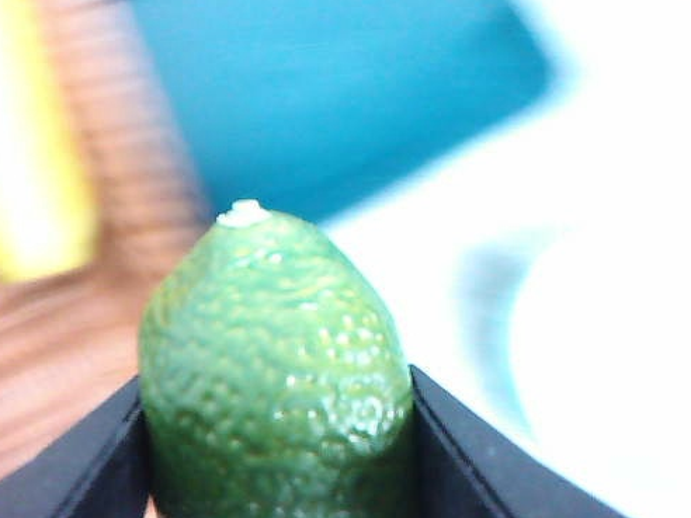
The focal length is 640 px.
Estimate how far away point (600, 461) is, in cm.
31.9
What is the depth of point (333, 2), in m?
0.355
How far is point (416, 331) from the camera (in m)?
0.316
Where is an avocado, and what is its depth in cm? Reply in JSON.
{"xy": [275, 389], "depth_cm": 9.7}
